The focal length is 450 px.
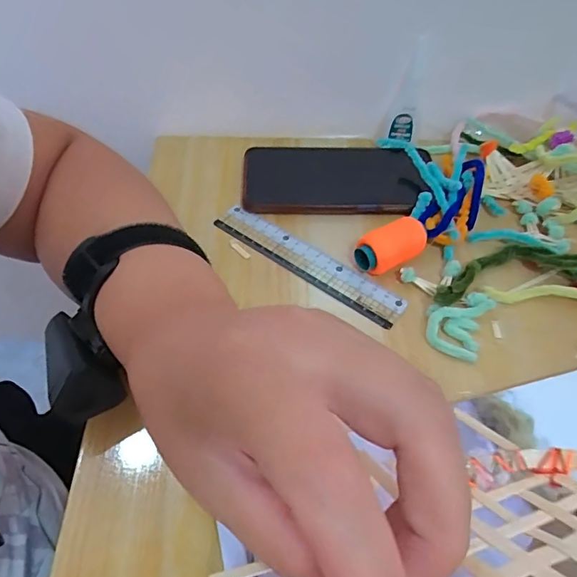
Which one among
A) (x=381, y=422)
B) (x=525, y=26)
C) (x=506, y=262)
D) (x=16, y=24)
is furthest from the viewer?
(x=16, y=24)

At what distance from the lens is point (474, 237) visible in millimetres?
356

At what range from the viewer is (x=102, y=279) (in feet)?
0.729

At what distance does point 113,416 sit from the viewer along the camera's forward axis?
0.250 metres

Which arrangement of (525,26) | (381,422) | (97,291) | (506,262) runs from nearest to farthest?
(381,422) < (97,291) < (525,26) < (506,262)

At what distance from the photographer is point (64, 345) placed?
247 millimetres

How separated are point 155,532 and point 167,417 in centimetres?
11.7

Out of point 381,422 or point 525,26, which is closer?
point 381,422

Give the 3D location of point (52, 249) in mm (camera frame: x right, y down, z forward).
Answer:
(-143, -24, 274)

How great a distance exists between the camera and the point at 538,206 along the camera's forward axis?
1.189 feet

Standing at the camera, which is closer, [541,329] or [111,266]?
[111,266]

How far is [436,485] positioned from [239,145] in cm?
35.6

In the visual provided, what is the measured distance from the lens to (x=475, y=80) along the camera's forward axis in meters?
0.372

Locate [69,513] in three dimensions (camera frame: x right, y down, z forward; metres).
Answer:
(-0.111, 0.114, 0.230)

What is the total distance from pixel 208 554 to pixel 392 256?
21.5 centimetres

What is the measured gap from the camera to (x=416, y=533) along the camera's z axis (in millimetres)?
110

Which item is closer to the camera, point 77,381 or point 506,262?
point 77,381

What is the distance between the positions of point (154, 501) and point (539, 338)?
260 millimetres

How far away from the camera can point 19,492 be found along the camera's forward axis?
28.6 centimetres

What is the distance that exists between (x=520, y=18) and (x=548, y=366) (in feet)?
0.711

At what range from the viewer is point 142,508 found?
0.230 m

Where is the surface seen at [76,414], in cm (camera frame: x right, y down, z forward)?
(-11.0, 6.5, 23.6)

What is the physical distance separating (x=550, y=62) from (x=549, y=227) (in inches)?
5.04
